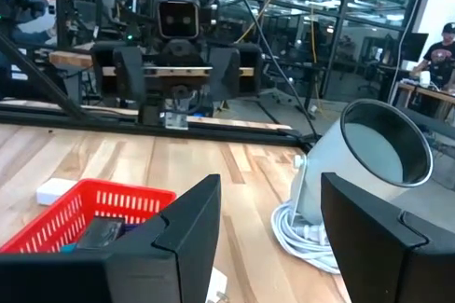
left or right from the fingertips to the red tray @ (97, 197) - Left
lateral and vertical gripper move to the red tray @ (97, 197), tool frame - 19 centimeters left, then 14 centimeters down
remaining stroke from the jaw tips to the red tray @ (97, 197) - 21 centimeters
